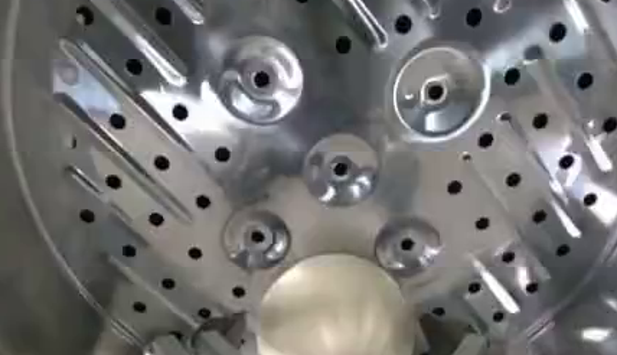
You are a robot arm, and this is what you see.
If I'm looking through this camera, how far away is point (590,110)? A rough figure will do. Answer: 21 centimeters
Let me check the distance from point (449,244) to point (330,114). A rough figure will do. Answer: 9 centimeters
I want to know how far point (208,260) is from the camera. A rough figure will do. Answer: 23 centimeters
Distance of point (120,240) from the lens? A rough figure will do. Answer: 23 centimeters
